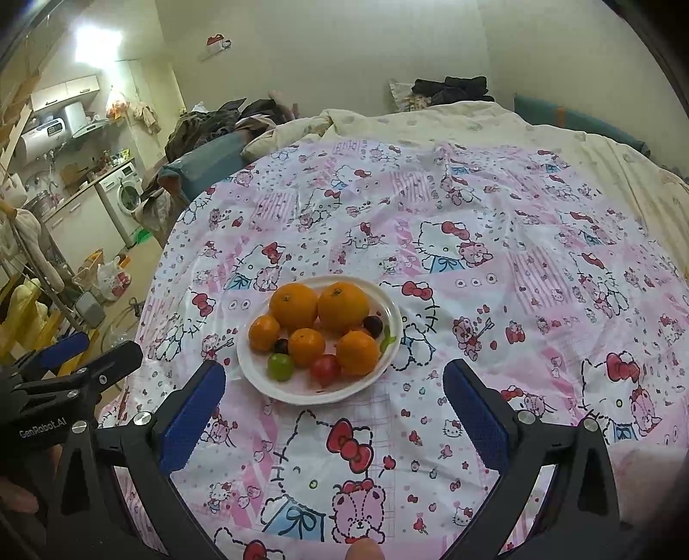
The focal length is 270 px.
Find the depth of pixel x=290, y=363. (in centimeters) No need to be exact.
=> In this image, the depth of pixel x=290, y=363 is roughly 28 cm.
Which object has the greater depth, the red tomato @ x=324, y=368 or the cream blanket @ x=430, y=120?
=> Between the red tomato @ x=324, y=368 and the cream blanket @ x=430, y=120, the greater distance from the camera belongs to the cream blanket.
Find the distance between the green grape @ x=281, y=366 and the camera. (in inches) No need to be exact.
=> Measured from the camera, the green grape @ x=281, y=366 is 11 in away.
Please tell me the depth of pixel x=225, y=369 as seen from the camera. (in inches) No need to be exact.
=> In this image, the depth of pixel x=225, y=369 is roughly 12 in.
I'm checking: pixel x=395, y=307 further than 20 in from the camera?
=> No.
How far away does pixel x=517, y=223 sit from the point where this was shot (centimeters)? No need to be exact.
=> Pixel x=517, y=223 is at a depth of 35 cm.
